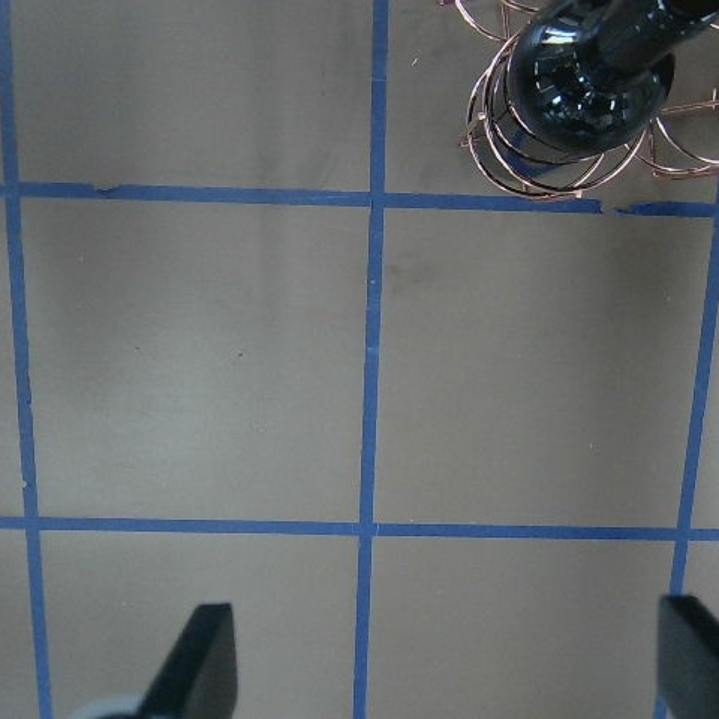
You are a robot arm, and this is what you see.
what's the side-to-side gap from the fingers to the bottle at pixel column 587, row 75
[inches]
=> 2.7 in right
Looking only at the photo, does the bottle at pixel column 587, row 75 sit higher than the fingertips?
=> yes
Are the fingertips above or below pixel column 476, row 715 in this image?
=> above
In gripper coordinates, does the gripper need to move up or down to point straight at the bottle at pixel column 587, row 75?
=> up
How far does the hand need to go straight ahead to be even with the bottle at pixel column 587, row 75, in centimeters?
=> 13.9 cm
